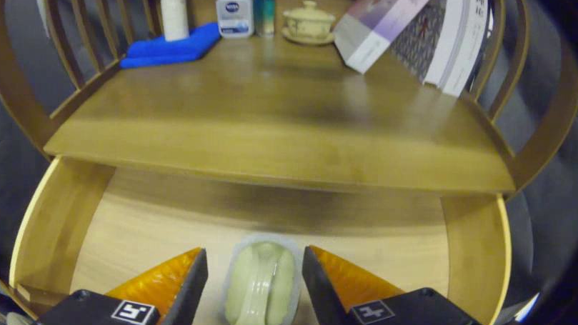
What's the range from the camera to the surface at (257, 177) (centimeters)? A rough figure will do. 15 centimeters
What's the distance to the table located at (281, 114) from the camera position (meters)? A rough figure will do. 0.20 meters
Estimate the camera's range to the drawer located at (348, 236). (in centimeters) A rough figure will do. 24 centimeters
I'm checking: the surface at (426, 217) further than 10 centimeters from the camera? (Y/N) Y
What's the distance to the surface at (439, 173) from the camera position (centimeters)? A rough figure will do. 17 centimeters
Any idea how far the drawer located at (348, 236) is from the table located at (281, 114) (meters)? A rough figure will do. 0.17 meters
